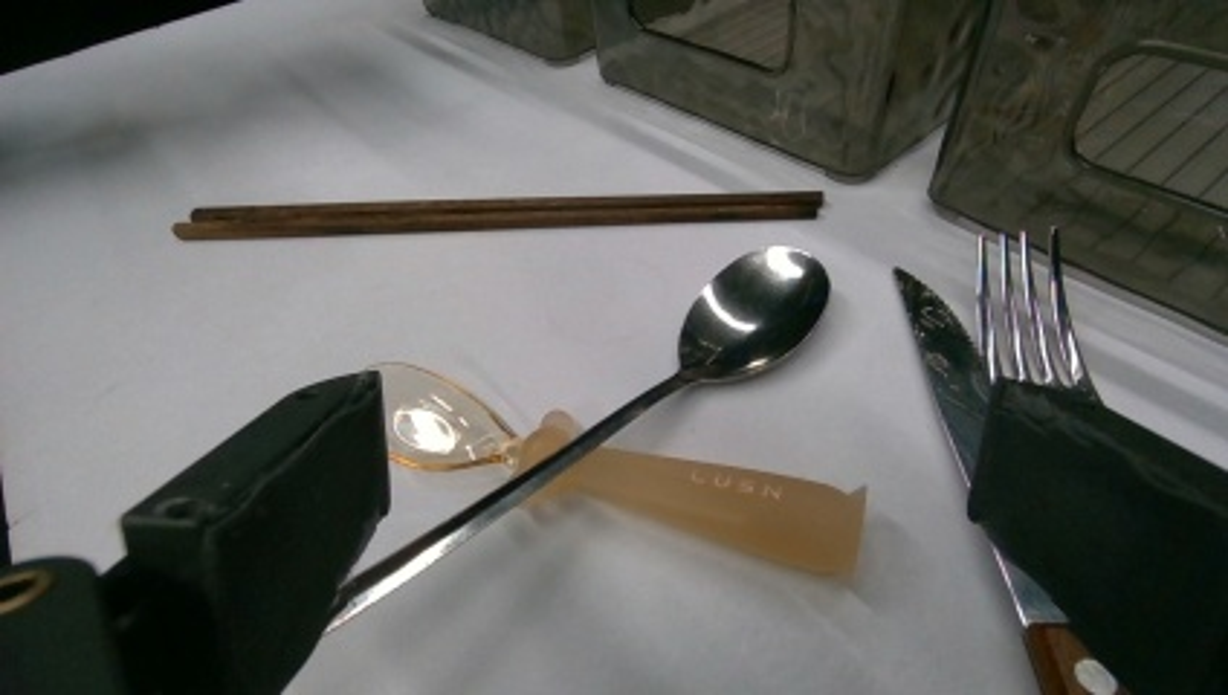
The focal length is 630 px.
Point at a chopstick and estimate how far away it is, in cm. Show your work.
Pixel: (496, 212)
Opposite edges: (174, 224), (820, 203)
Apparent size = sqrt((820 - 174)^2 + (224 - 203)^2) = 646 px
True size ≈ 25.1 cm
Depth = focal length * true size / apparent size = 630 * 25.1 / 646 = 24.5 cm
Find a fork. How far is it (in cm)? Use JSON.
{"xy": [1041, 360], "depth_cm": 15.9}
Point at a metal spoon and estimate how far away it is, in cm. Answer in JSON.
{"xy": [757, 311], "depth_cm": 17.6}
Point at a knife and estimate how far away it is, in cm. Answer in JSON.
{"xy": [936, 325], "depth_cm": 17.1}
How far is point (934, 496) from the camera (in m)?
0.14
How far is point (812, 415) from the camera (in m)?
0.16
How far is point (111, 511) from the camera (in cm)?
16.9
